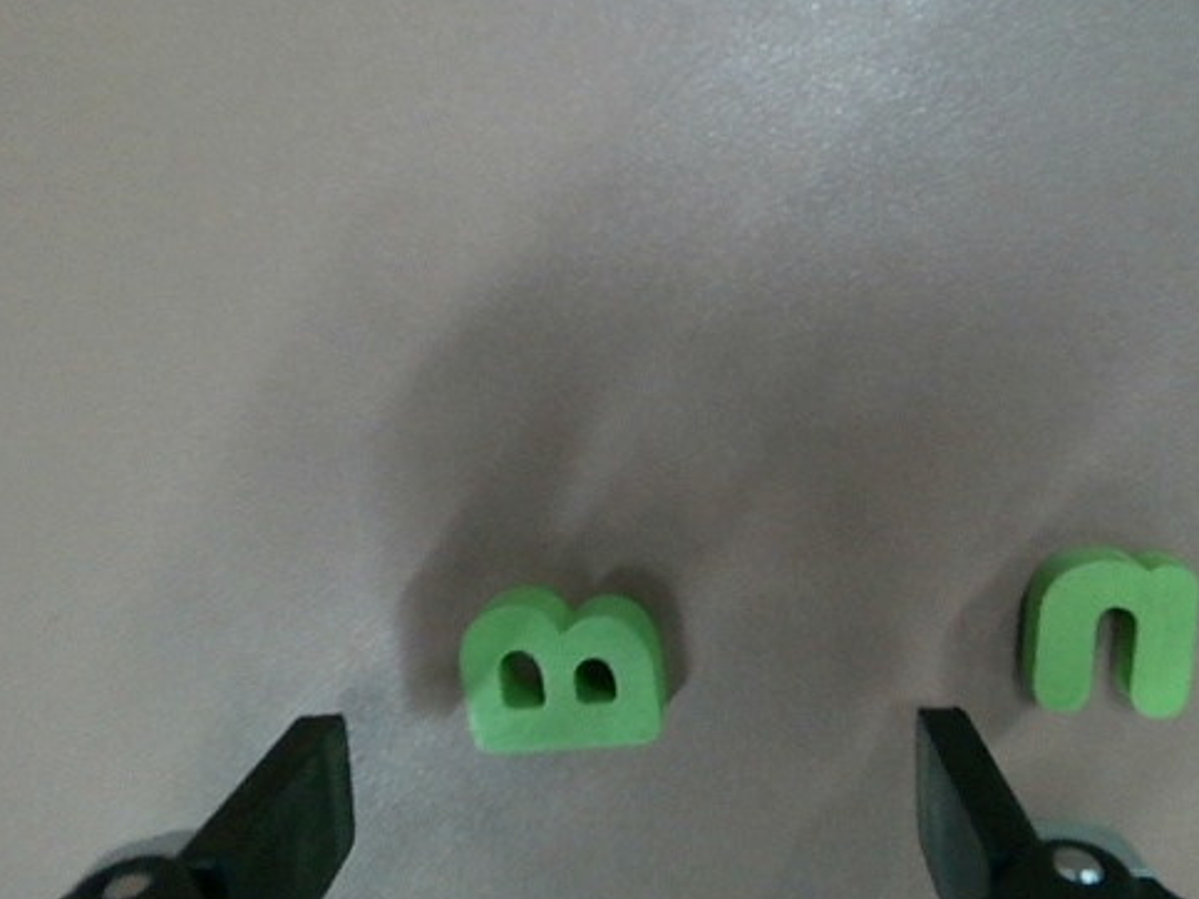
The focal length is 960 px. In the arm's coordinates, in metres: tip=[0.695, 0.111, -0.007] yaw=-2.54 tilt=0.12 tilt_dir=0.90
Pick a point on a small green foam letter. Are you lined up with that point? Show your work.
Small green foam letter: pixel (557, 676)
Where the gripper would land: (634, 726)
Gap right in the picture: about -0.010 m
Gap up in the picture: about 0.013 m
Picture right, in the arm's axes = (cos(yaw), sin(yaw)) = (cos(-2.54), sin(-2.54)) = (-0.824, -0.566)
Picture up, in the arm's axes = (-sin(yaw), cos(yaw)) = (0.566, -0.824)
Move = gap right * picture right + gap up * picture up = -0.010 * (-0.824, -0.566) + 0.013 * (0.566, -0.824) = (0.016, -0.005) m
Goal = tip + move = (0.695, 0.111) + (0.016, -0.005) = (0.711, 0.106) m
Distance to move = sqrt(0.016^2 + (-0.005)^2) = 0.017 m
Lined up (within 0.02 m)? 0.017 < 0.02, so yes
